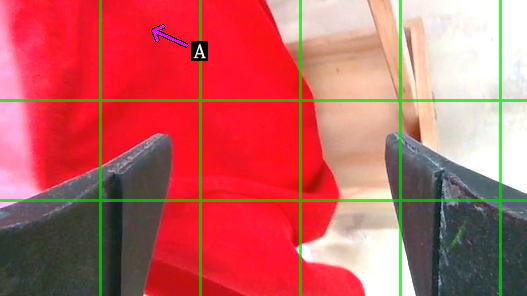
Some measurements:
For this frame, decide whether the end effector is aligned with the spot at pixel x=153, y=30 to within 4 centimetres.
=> nope
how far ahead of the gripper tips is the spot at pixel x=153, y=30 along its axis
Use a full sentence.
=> Depth-wise, along the approach, the spot at pixel x=153, y=30 lies in front of the fingers by 10.1 centimetres.
